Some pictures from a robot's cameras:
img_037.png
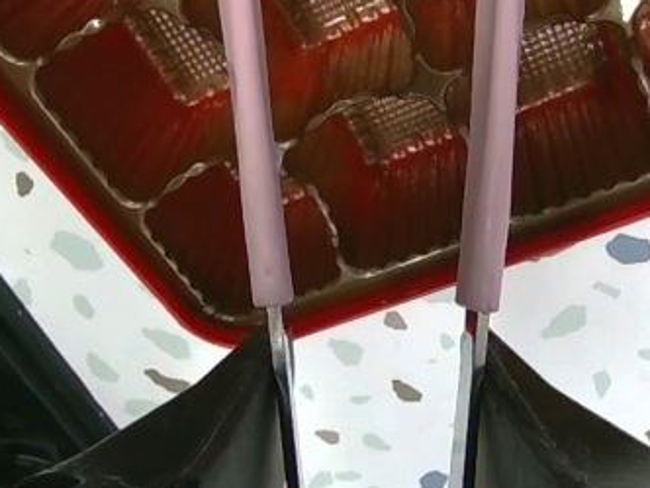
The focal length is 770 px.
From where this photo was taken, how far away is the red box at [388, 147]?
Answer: Approximately 23.4 cm.
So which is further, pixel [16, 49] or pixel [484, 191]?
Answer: Pixel [16, 49].
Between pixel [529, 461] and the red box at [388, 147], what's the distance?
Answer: Approximately 16.0 cm.
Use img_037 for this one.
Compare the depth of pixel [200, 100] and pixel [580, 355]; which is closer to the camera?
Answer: Pixel [200, 100].
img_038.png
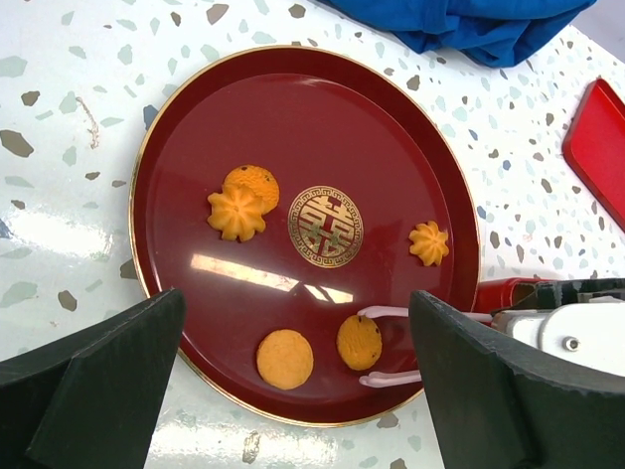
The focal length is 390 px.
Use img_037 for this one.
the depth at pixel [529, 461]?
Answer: Approximately 8.3 cm.
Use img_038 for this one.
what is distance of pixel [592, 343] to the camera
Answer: Approximately 14.0 cm.
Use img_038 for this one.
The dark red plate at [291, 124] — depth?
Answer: Approximately 33.2 cm.
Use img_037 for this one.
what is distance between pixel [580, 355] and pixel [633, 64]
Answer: Approximately 14.4 cm.
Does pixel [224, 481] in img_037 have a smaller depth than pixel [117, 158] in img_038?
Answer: Yes.
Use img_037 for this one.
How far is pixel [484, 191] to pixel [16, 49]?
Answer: Approximately 12.1 cm.
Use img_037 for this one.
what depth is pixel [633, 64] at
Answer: Approximately 16.7 cm.
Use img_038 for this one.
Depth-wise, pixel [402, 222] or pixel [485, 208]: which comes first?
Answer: Pixel [402, 222].
